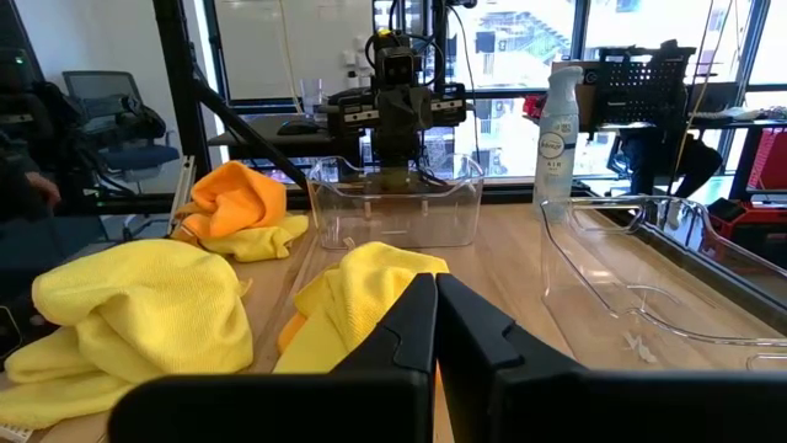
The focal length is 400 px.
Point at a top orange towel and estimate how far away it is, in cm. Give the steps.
Location: (239, 197)
Edge pixels: (196, 206), (282, 186)
Span in pixels = √((282 - 196)² + (206 - 186)²) = 88 px
True span ≈ 12.5 cm
Distance from the camera = focal length × true span / span in pixels = 400 × 12.5 / 88 = 56.8 cm
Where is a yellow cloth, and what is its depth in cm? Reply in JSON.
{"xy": [143, 303], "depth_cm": 33.5}
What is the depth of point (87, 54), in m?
2.937
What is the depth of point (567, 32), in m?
2.989
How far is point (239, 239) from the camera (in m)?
0.557
